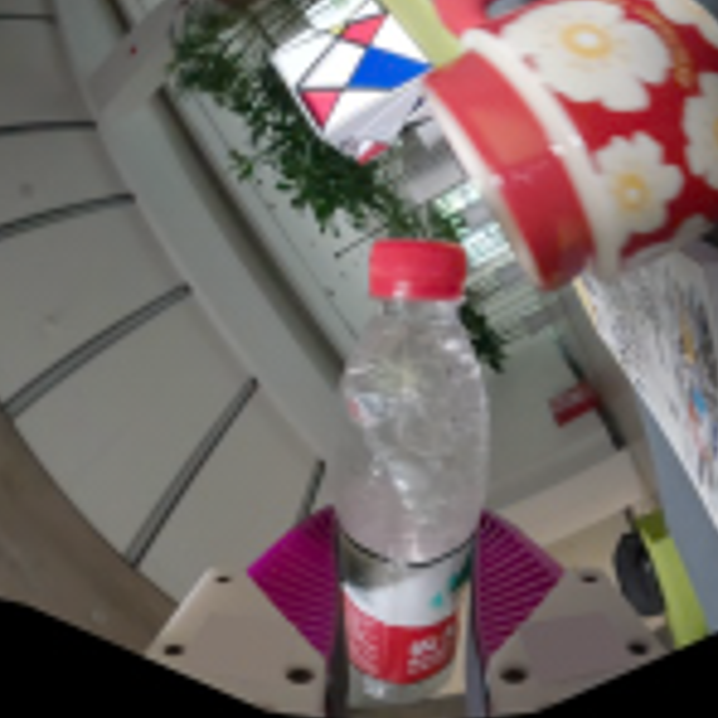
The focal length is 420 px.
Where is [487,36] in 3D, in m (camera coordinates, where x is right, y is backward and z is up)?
(0.032, -0.085, 0.086)

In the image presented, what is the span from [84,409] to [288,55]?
275.5cm

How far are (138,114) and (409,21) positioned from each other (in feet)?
17.68

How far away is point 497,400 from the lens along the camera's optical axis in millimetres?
5883

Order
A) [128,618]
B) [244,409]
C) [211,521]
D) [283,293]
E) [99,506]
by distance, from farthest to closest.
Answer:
[283,293]
[244,409]
[211,521]
[99,506]
[128,618]

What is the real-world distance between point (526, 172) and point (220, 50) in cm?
426.7

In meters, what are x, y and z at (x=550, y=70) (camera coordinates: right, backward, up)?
(0.042, -0.072, 0.066)

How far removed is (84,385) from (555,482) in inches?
183.74

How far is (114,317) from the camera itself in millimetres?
3051

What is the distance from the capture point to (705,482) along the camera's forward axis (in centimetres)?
23.6

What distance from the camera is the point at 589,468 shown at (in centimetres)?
394.5

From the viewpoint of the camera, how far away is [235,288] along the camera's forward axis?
15.470ft

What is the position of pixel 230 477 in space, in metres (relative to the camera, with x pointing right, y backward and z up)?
(-1.127, -3.468, -1.025)

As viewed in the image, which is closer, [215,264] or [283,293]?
[215,264]

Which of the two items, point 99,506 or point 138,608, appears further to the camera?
point 99,506

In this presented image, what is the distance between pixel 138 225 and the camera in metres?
3.70

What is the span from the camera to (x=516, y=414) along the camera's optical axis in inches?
209.93

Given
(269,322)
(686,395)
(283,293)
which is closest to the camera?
(686,395)

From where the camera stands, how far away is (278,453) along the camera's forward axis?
13.800ft

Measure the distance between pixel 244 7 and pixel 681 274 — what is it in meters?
4.71

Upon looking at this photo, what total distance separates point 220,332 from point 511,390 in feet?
13.28

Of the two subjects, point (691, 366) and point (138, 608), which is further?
point (138, 608)

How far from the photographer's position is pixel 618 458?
379.2cm
